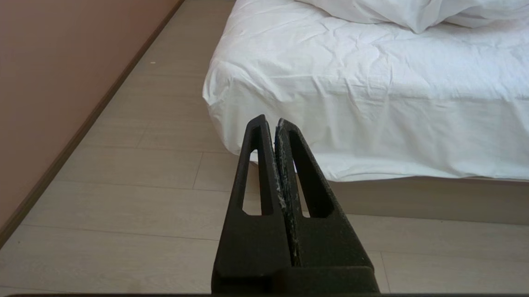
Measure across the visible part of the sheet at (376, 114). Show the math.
Actual size ~ 39.7 cm
Edge pixels: (370, 179), (385, 23)
Apparent size = sqrt((385 - 370)**2 + (179 - 23)**2) = 157 px
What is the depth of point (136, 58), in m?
1.757
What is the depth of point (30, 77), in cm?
103.1
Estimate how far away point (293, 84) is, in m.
0.661
